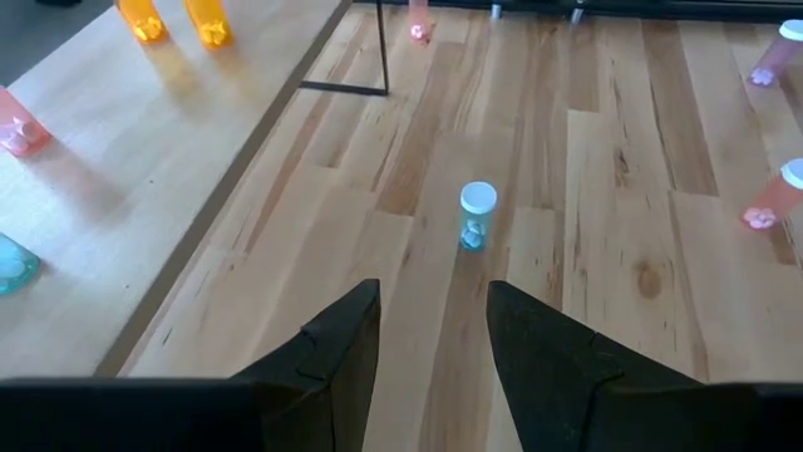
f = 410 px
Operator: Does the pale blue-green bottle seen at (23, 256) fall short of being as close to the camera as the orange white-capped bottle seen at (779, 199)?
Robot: no
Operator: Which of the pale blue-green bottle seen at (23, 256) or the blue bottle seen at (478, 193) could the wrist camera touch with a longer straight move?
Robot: the blue bottle
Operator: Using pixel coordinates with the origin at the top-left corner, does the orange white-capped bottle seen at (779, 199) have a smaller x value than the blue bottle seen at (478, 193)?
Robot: no
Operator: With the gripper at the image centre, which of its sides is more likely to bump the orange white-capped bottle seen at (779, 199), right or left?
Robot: right
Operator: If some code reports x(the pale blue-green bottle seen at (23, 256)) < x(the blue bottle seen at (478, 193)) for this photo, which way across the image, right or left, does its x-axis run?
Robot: right
